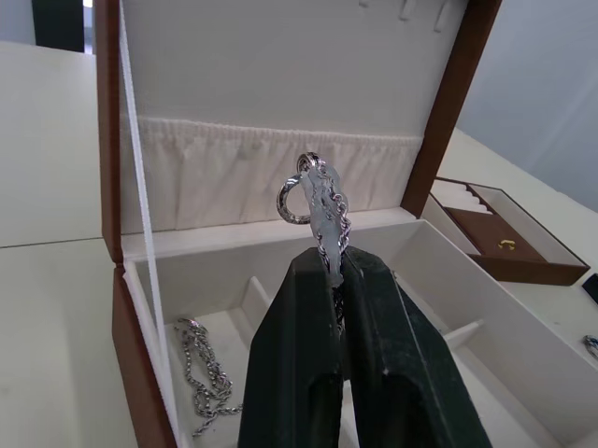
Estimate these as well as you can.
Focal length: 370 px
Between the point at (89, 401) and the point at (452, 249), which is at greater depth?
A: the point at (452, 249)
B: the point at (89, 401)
A

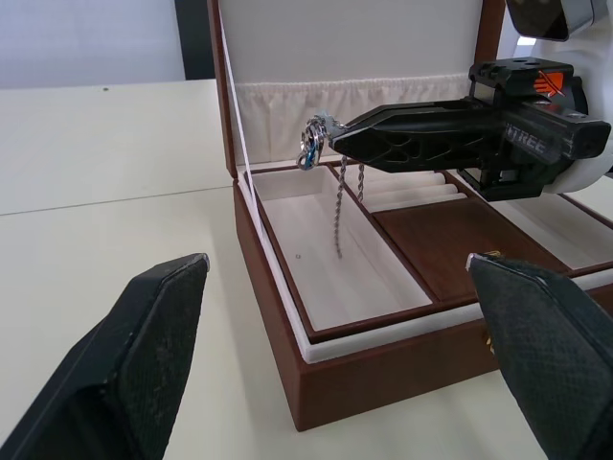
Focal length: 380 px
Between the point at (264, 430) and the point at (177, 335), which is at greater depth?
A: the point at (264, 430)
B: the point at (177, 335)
A

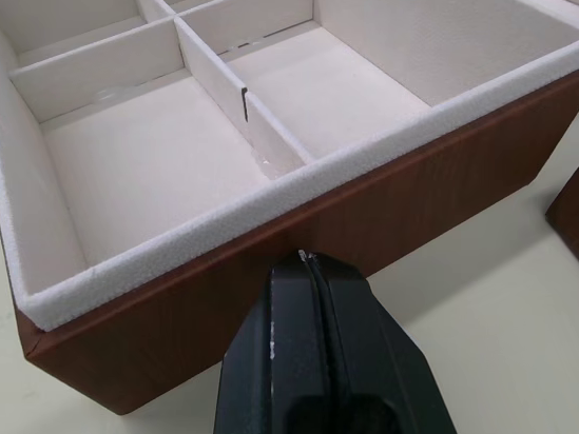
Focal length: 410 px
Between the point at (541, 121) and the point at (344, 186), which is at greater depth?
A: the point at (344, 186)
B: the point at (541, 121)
B

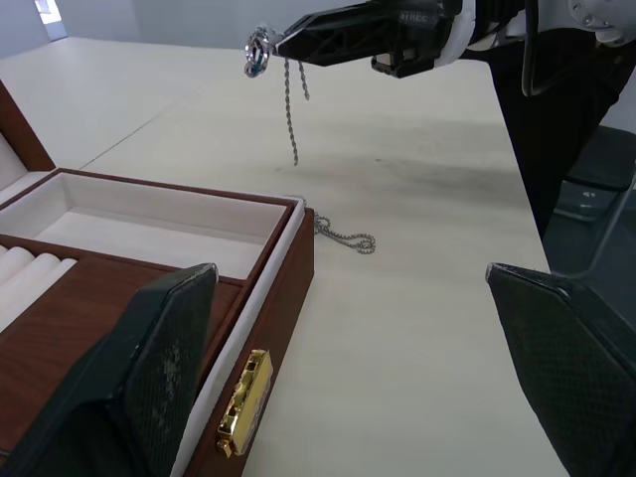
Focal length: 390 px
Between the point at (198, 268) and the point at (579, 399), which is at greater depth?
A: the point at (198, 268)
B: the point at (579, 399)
A

